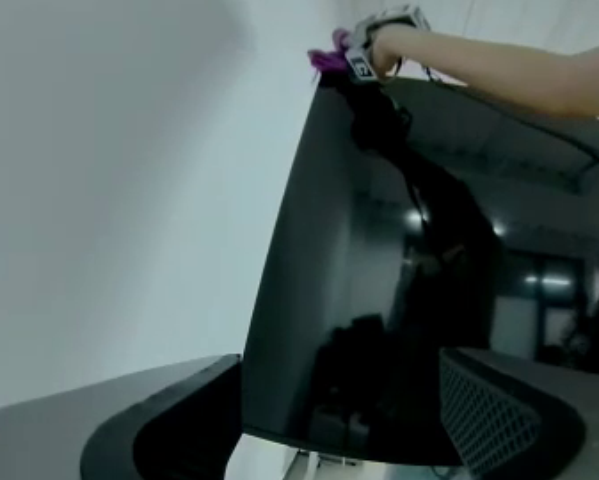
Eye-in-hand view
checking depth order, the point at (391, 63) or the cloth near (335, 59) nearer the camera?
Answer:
The point at (391, 63) is nearer the lens.
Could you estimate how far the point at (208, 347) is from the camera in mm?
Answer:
I'd say 441 millimetres.
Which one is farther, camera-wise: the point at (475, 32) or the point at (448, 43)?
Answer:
It's the point at (475, 32).
